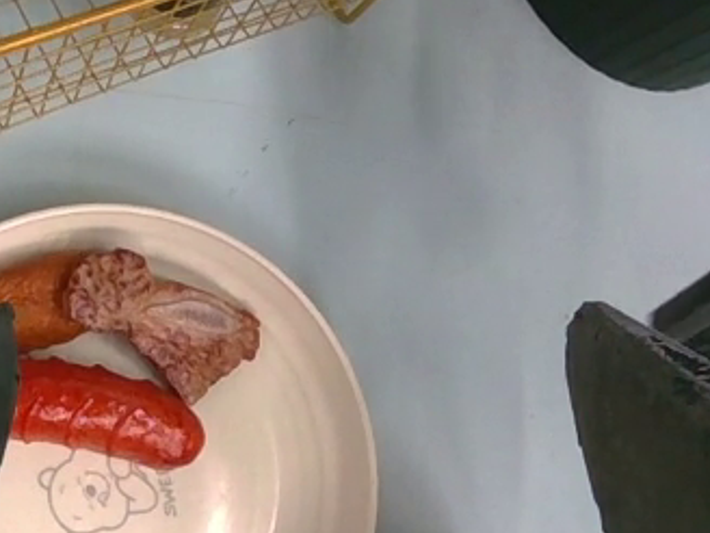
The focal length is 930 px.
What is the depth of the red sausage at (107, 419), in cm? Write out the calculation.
Actual size ~ 2.7 cm
Edge pixels: (101, 452), (118, 373)
Apparent size = sqrt((118 - 101)**2 + (452 - 373)**2) = 81 px
Depth = focal length * actual size / apparent size = 930 * 2.7 / 81 = 31.0 cm
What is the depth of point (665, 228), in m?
0.490
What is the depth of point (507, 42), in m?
0.481
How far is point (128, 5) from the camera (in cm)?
27.5
